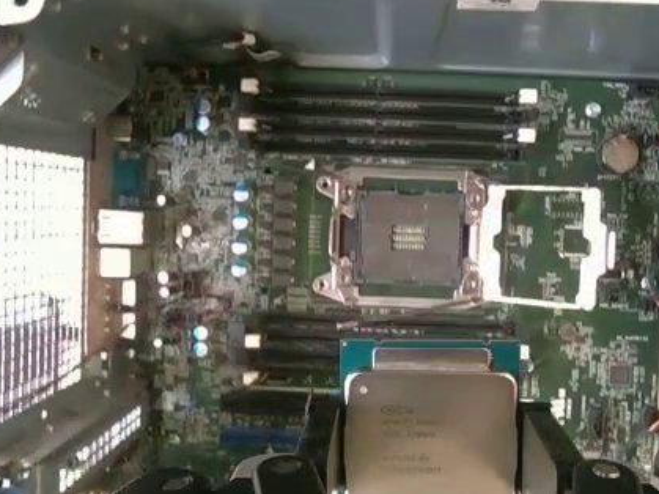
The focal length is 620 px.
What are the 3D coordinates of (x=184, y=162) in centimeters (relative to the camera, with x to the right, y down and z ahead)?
(-8.0, -4.7, 35.2)

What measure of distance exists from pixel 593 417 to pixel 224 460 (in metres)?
0.21

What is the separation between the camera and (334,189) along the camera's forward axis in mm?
344

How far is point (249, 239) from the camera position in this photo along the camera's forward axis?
350 mm

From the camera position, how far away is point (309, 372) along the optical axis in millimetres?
347

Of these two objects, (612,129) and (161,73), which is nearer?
(612,129)

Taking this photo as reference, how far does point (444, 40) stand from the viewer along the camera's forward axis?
282mm

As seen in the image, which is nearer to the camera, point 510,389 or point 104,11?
point 510,389

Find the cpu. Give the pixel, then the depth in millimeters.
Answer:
[430,442], 153 millimeters

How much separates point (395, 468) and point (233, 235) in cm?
21.7

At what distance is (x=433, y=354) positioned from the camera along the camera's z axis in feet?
0.53

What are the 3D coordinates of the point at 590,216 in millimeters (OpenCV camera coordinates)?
(131, -15, 303)

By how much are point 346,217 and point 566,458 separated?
234mm

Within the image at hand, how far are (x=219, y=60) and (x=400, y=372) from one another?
0.785ft

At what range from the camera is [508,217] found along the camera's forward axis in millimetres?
337

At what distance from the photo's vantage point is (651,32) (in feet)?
0.82

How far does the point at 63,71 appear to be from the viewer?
0.24 meters

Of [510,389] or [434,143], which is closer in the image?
[510,389]
